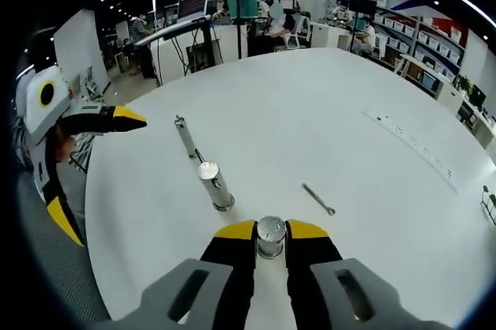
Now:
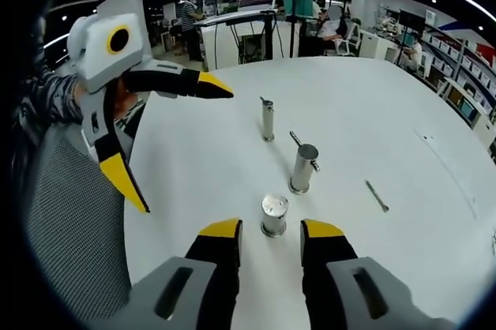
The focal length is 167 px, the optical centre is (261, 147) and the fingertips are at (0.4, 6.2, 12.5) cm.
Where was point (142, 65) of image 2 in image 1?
[71, 109]
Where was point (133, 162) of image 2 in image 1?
[87, 199]
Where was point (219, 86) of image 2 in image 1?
[133, 117]
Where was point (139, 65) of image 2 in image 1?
[68, 110]
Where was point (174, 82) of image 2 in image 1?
[96, 121]
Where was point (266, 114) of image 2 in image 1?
[181, 131]
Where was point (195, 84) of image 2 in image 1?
[112, 120]
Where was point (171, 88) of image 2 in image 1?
[95, 127]
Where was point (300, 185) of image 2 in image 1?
[221, 202]
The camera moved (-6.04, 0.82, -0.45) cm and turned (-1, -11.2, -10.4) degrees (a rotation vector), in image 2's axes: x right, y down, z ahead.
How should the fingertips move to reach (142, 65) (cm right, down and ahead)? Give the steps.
Same point in image 1: (71, 109)
Lens distortion: too large to triangulate
Estimated depth ~ 13.7 cm
Right of the camera ~ -13.7 cm
Down from the camera ~ -9.4 cm
From the fingertips = (right, down, depth) - fingertips = (-13.7, -9.4, 13.7) - (0.4, 6.2, 12.5) = (-14.1, -15.6, 1.2) cm
Between the fingers? no
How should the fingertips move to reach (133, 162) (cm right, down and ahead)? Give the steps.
Same point in image 1: (87, 199)
Lens distortion: too large to triangulate
Estimated depth ~ 22.3 cm
Right of the camera ~ -21.9 cm
Down from the camera ~ 2.6 cm
From the fingertips = (right, down, depth) - fingertips = (-21.9, 2.6, 22.3) - (0.4, 6.2, 12.5) = (-22.3, -3.6, 9.8) cm
Between the fingers? no
